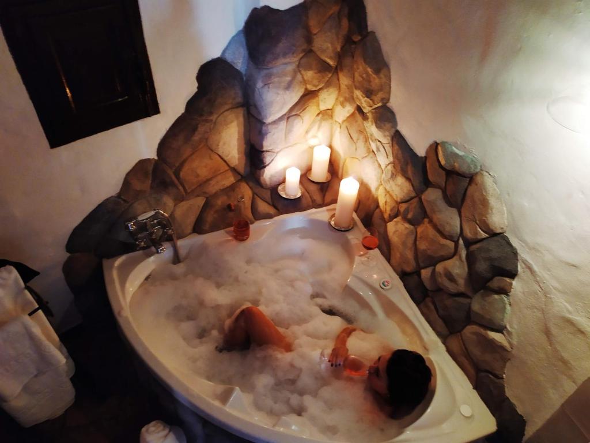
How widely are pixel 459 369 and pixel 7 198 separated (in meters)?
1.77

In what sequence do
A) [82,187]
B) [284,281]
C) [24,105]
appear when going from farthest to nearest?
[284,281]
[82,187]
[24,105]

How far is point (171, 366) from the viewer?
1.57 meters

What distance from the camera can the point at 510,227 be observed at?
127 centimetres

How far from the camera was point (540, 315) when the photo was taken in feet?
4.07

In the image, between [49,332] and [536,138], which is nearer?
[536,138]

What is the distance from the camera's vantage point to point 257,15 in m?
1.60

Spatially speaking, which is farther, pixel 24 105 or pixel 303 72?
pixel 303 72

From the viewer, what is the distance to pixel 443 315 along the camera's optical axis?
5.38 ft

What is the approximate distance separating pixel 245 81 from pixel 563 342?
4.87 feet

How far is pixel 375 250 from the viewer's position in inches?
77.9

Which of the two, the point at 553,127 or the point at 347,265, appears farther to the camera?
the point at 347,265

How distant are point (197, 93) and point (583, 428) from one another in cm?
170

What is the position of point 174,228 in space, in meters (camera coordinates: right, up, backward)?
(-0.56, -0.03, -1.94)

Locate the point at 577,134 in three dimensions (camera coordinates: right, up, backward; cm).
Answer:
(69, 21, -101)

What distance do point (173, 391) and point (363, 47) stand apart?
58.9 inches

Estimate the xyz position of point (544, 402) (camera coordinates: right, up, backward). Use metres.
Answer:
(0.78, -0.57, -1.30)

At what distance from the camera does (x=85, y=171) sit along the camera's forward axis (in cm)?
158

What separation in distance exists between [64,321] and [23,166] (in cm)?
85

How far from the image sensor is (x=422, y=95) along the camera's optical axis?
58.7 inches

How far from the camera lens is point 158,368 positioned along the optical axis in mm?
1489

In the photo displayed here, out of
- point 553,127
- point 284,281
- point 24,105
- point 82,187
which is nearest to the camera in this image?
point 553,127

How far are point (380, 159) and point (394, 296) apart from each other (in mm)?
601
